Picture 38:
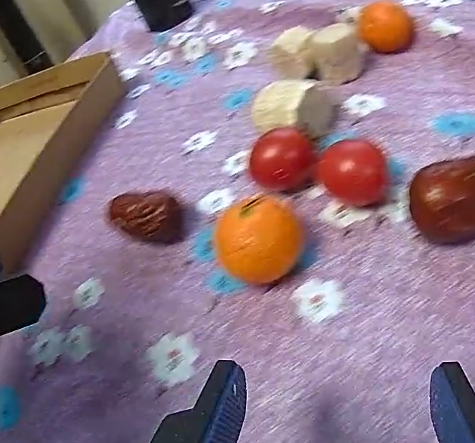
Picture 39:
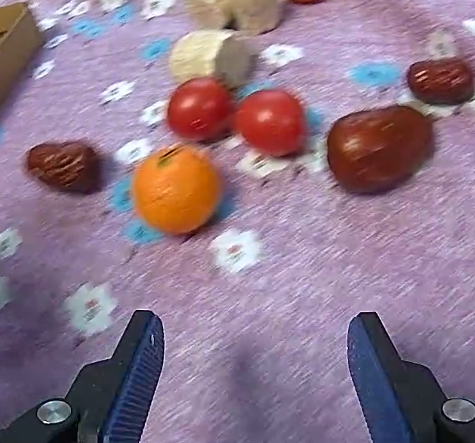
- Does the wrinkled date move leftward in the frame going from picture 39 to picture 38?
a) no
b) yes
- a
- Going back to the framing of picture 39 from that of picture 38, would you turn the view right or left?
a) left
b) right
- b
